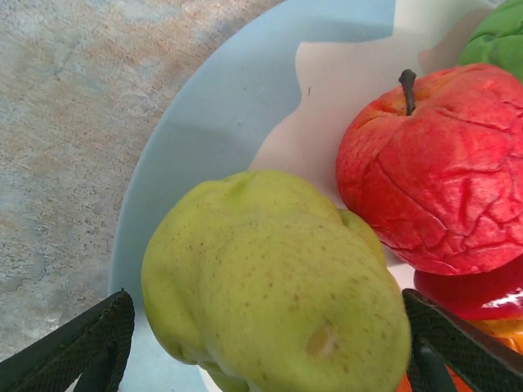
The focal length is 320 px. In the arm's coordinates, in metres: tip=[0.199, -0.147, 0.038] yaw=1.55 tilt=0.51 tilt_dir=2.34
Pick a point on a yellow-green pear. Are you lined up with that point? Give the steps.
Yellow-green pear: at (270, 286)
Spot straight below the gripper: (264, 307)
Gap right in the image: about -0.010 m
Gap up in the image: about 0.020 m
Image right, in the arm's axes = (cos(yaw), sin(yaw)) = (cos(1.55), sin(1.55)) = (0.021, 1.000)
Image up, in the arm's axes = (-sin(yaw), cos(yaw)) = (-1.000, 0.021)
Move = gap right * image right + gap up * image up = -0.010 * (0.021, 1.000) + 0.020 * (-1.000, 0.021) = (-0.020, -0.010) m
Target = tip + move = (0.199, -0.147) + (-0.020, -0.010) = (0.179, -0.157) m
Distance to move = sqrt((-0.020)^2 + (-0.010)^2) = 0.022 m
Lined up (within 0.02 m)? 0.022 >= 0.02, so no
